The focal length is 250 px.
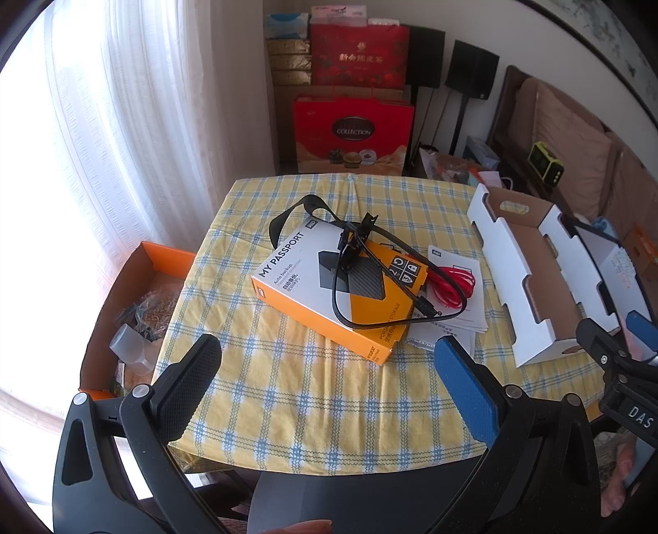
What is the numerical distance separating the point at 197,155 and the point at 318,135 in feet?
1.23

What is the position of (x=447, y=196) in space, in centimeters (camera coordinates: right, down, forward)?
(20.4, -11.7, 38.5)

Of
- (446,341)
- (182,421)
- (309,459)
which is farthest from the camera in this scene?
(309,459)

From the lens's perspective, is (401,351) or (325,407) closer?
(325,407)

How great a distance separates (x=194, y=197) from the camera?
0.43 meters

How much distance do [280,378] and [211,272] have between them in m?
0.15

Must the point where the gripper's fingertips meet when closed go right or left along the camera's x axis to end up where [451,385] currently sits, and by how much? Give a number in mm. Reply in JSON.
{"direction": "right", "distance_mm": 49}

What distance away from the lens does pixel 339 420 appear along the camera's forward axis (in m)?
0.18

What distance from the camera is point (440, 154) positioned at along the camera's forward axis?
721 millimetres

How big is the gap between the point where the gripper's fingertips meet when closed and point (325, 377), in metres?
0.10

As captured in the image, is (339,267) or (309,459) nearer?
(309,459)

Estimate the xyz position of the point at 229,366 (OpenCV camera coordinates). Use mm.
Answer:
(-90, 94, 210)

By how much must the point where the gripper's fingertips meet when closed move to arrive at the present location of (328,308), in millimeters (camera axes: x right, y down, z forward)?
(2, 1, 75)

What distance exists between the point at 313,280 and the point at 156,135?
1.171ft

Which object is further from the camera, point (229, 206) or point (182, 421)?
point (229, 206)

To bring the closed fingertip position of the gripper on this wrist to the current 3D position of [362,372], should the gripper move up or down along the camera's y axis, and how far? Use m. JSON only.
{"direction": "down", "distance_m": 0.060}

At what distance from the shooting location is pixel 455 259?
289mm

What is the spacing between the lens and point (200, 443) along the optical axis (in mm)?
159

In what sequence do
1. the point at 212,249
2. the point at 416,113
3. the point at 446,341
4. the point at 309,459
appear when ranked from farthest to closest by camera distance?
the point at 416,113 → the point at 212,249 → the point at 309,459 → the point at 446,341

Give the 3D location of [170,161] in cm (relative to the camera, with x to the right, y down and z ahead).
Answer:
(-27.1, -18.0, 35.5)

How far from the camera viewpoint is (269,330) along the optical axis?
0.23 metres

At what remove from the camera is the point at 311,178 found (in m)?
0.40

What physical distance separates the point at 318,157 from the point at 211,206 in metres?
0.37

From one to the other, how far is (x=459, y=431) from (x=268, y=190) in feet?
1.31

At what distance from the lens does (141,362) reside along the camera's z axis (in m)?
0.29

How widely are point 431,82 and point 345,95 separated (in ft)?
1.05

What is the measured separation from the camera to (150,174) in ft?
1.15
